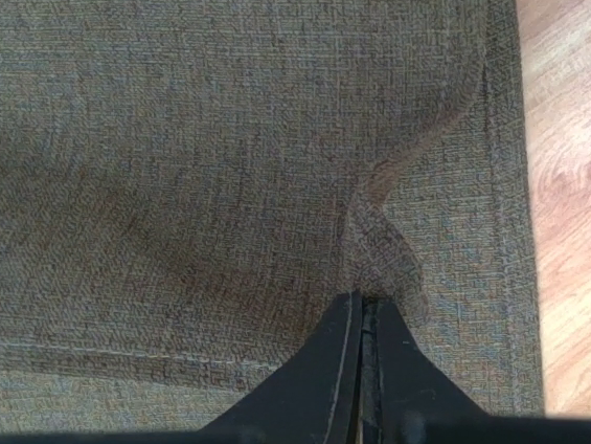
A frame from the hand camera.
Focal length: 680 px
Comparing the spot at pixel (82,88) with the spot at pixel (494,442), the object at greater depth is the spot at pixel (82,88).
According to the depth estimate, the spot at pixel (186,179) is 21 centimetres from the camera.
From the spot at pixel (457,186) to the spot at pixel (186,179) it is 8 centimetres.
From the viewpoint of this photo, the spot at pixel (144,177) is 22 centimetres away.
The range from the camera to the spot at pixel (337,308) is 13 centimetres.
